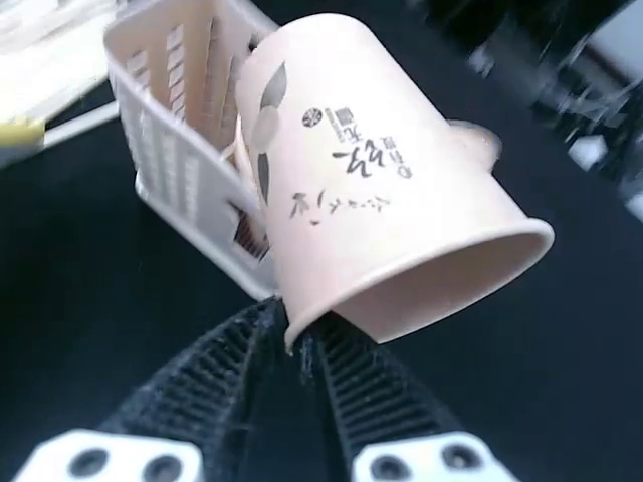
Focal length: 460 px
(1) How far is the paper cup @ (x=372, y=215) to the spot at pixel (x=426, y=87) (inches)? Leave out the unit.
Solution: 13.8
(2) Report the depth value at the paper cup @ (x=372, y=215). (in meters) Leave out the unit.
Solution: 0.105
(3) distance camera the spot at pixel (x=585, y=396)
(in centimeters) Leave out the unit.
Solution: 38.4
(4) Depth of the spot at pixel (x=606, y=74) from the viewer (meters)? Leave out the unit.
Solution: 1.239
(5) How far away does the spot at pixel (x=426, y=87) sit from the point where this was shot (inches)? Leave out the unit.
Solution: 16.5
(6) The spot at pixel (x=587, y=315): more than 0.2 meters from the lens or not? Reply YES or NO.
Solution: YES.
